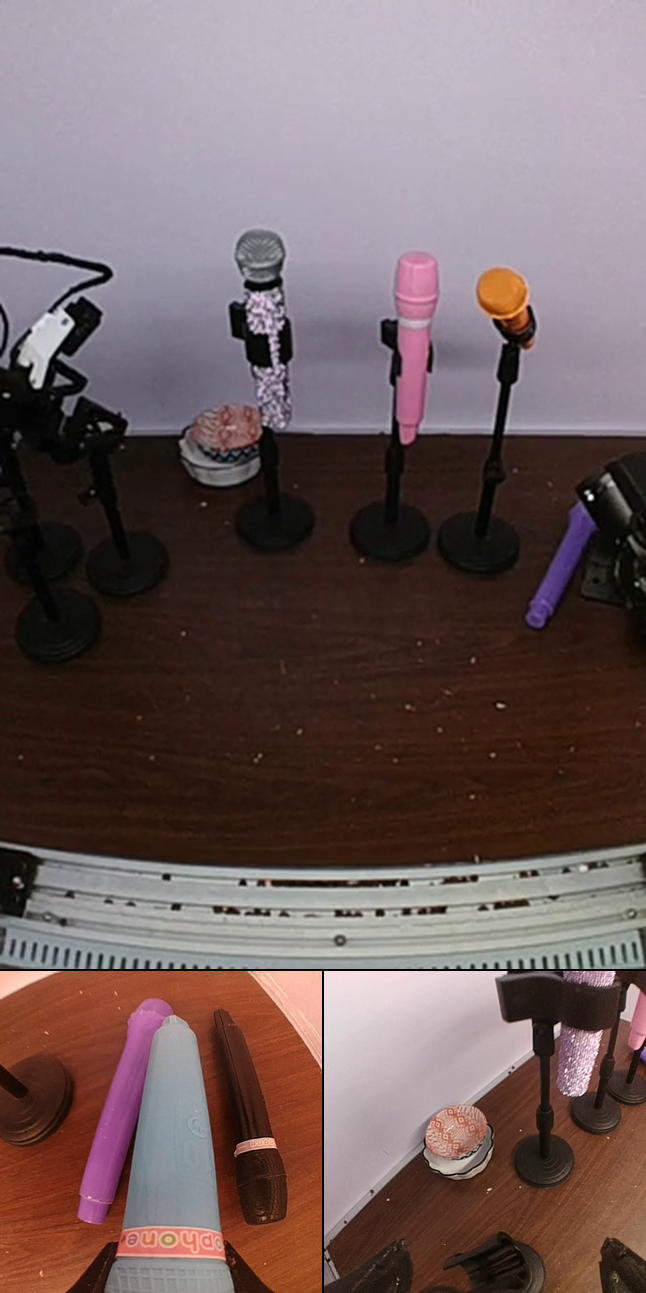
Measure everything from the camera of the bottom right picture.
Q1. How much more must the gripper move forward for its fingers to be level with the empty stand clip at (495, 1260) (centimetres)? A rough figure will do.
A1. 3 cm

